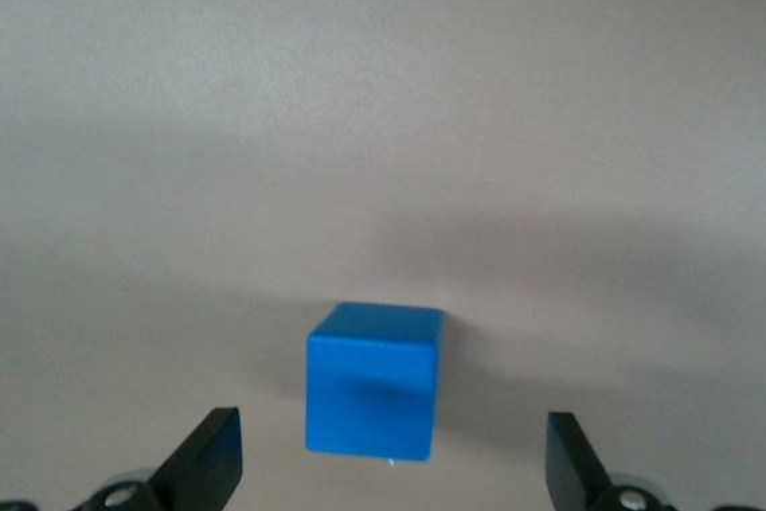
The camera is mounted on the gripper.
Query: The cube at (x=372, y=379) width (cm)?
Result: 5.1
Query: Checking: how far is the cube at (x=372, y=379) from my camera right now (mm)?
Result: 202
